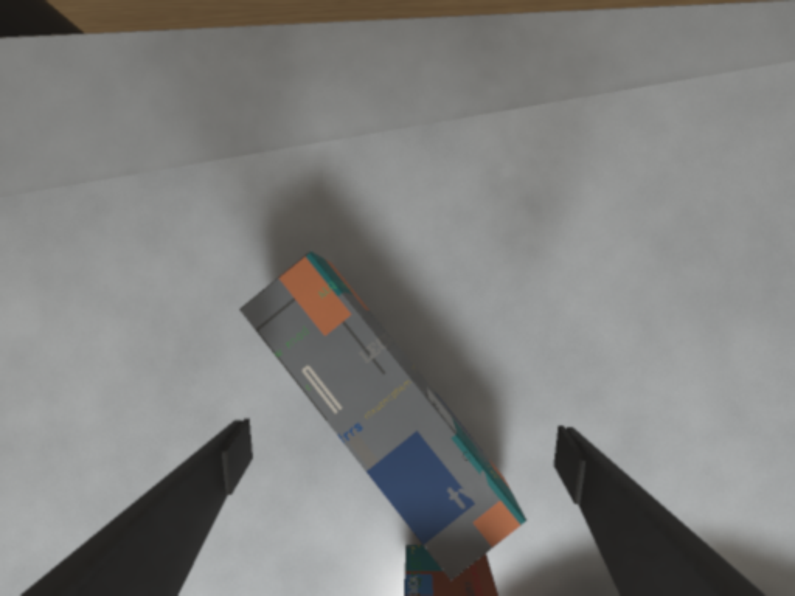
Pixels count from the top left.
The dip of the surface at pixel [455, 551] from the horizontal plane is 0 degrees.
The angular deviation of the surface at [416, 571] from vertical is 0 degrees.
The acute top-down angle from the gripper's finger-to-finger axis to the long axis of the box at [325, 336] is 50 degrees.
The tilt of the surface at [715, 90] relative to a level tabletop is 0 degrees.
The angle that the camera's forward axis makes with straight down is 3 degrees.
